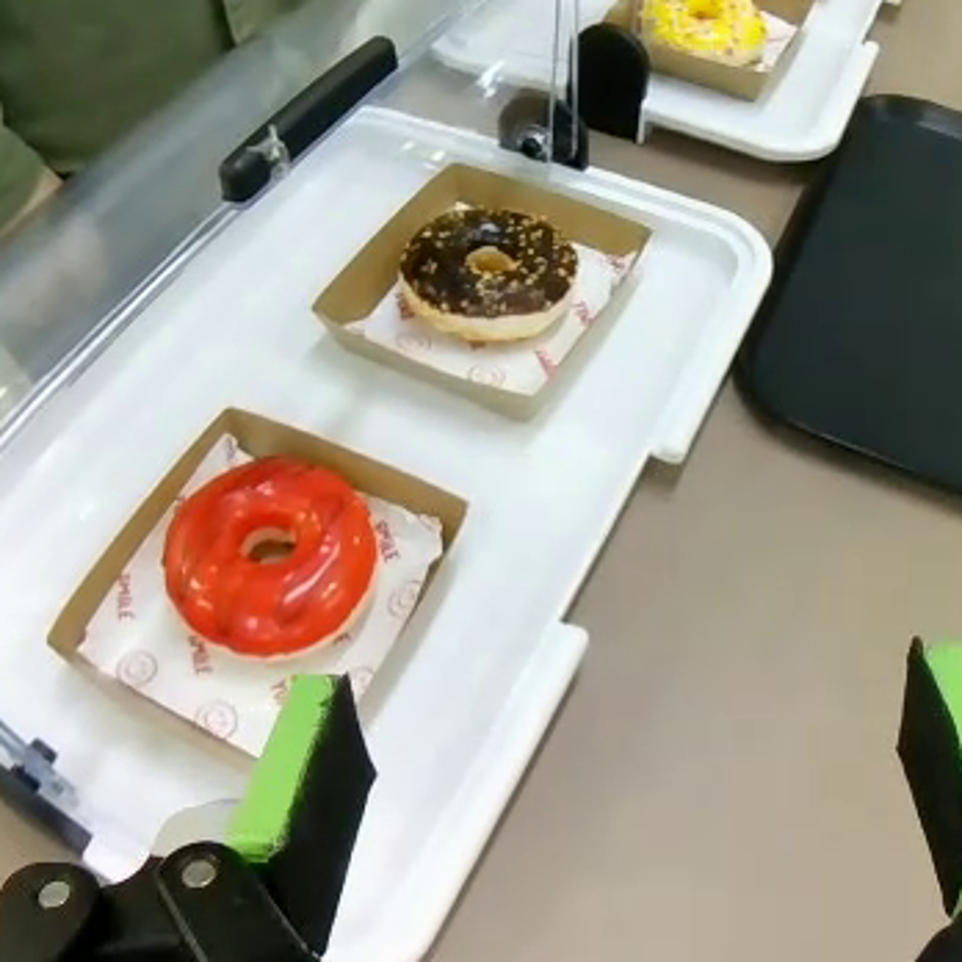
Taking min over x of the image's centre point and the red-iced donut located at (258, 601), which would be picked, the centre or the object? The object
Is it wrong to say that the red-iced donut located at (258, 601) sits left of the chocolate donut located at (485, 269) from the camera's point of view? No
Would the white tray located at (233, 335) be cut away before the middle if you cropped the photo bit by bit from its right side? No
Which side border of the image, left or right, has more space between it and the white tray located at (233, 335)? Right
A scan reads the image's pixels row by row starting from the top. Which does it reach first, the chocolate donut located at (485, 269) or the red-iced donut located at (258, 601)? The chocolate donut
